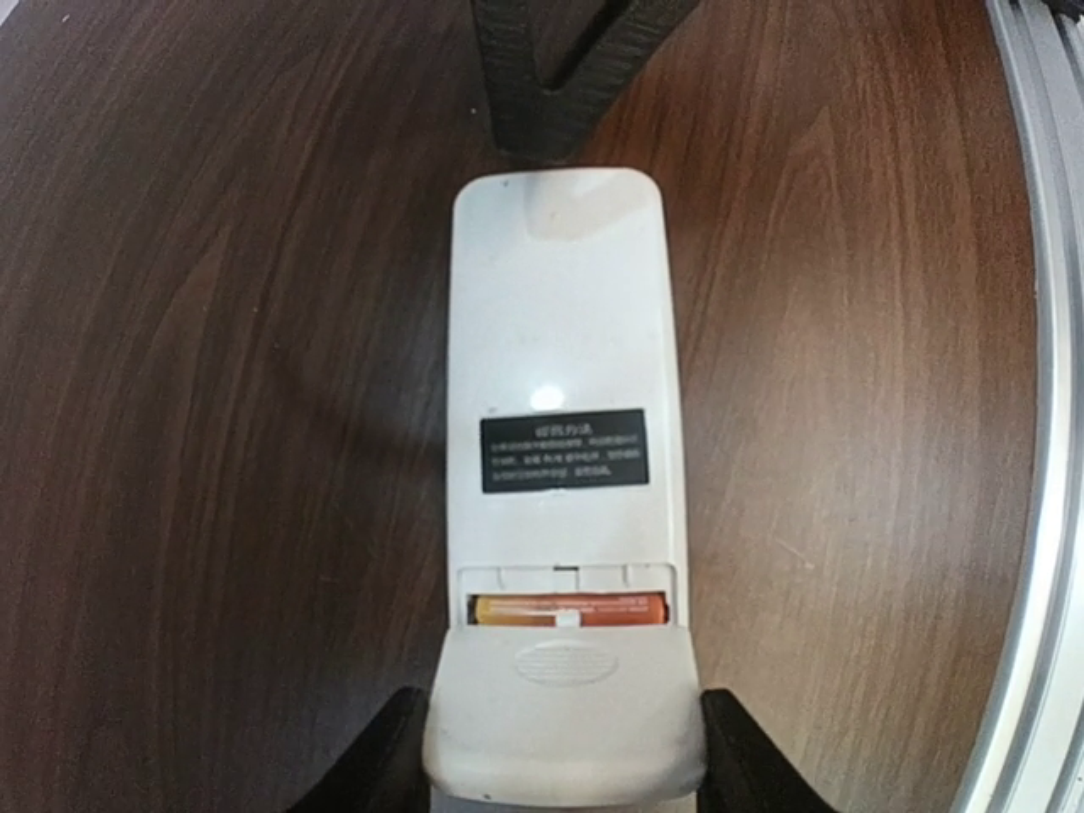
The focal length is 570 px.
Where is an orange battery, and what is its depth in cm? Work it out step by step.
Location: (563, 608)
Endpoints: (470, 609), (666, 609)
Size in the image = 666 - 470 = 196 px
Physical size ≈ 4.3 cm
Distance from the camera = focal length · physical size / size in the image = 570 · 4.3 / 196 = 12.5 cm
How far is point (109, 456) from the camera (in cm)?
15.4
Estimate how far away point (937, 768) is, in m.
0.119
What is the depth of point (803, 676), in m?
0.128
